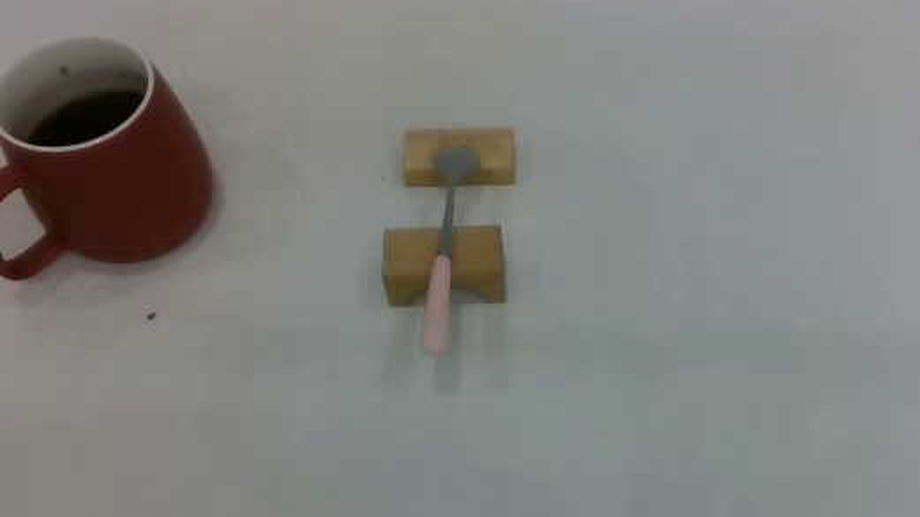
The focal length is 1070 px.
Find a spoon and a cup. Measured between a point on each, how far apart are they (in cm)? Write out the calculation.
Spoon: at (442, 262), depth ≈ 55.0 cm
Cup: at (106, 154), depth ≈ 52.4 cm
Offset in the image plane ≈ 16.6 cm
Depth offset = 55.0 − 52.4 = 2.6 cm
Straight-line distance = √(offset in the image plane² + depth offset²) = √(16.6² + 2.6²) = 16.8 cm
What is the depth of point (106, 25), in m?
0.67
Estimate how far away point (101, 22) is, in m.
0.68
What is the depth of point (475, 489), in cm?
52.2
